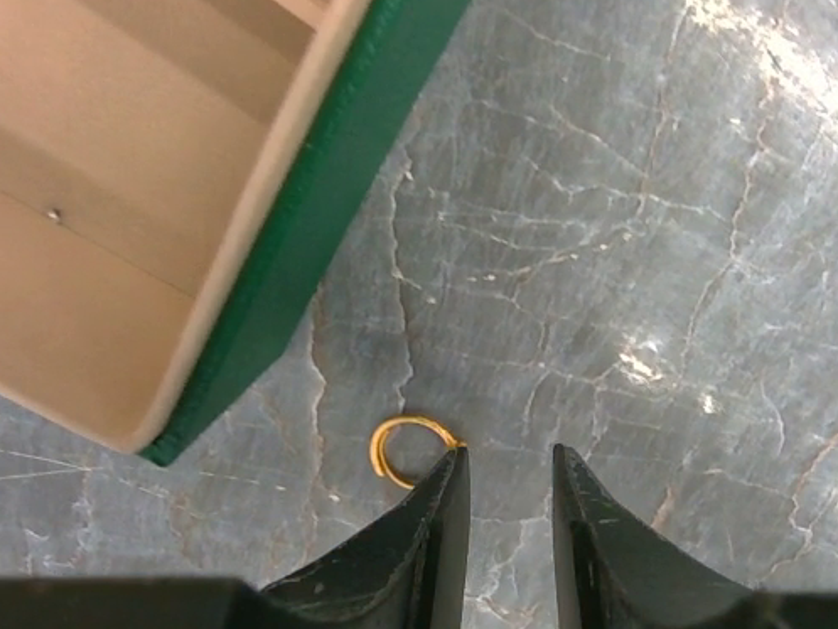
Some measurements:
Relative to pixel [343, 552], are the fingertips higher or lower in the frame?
The fingertips are higher in the frame.
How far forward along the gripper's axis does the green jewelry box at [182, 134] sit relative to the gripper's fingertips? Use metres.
0.048 m.
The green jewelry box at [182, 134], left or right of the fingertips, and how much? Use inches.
It comes to 2.7 in to the left.
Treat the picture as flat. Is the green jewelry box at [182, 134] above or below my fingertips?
The green jewelry box at [182, 134] appears above the fingertips in the picture.
